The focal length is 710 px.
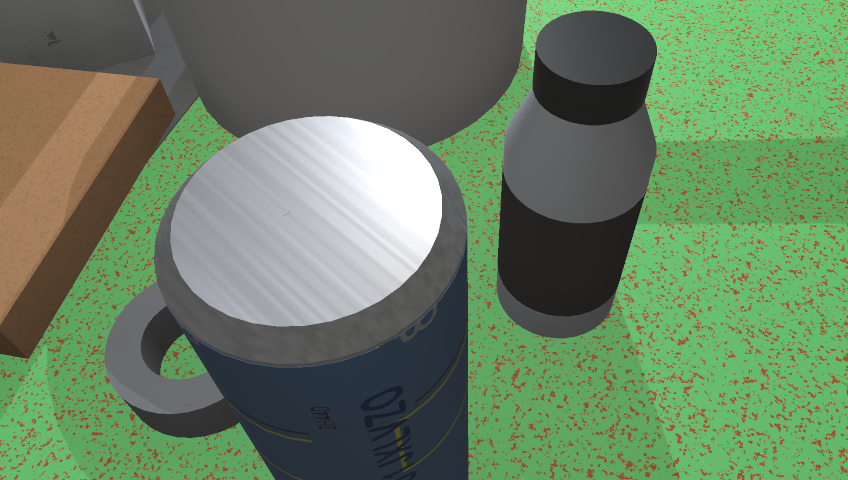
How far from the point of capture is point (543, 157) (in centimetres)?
19.2

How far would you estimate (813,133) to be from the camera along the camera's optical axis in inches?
12.09

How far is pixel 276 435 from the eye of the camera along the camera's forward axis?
13.0cm

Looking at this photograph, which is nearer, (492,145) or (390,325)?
(390,325)

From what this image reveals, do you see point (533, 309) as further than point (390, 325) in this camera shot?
Yes

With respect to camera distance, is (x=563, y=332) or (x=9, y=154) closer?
(x=563, y=332)

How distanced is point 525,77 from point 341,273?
0.251 meters

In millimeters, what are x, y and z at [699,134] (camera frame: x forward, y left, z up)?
(310, -120, 46)

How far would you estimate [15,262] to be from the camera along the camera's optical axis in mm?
256

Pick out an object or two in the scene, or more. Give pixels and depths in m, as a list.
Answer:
- can (328, 297): 0.107 m

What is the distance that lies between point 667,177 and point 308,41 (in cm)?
15.5

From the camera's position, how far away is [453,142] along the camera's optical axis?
31.5 centimetres

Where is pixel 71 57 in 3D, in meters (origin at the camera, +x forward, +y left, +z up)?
(0.348, 0.172, 0.089)

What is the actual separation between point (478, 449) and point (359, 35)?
0.491ft

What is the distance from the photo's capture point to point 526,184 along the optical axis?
0.199 meters

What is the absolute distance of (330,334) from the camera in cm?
10.5

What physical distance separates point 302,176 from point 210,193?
1.6cm

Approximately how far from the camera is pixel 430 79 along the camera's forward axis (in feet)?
0.932
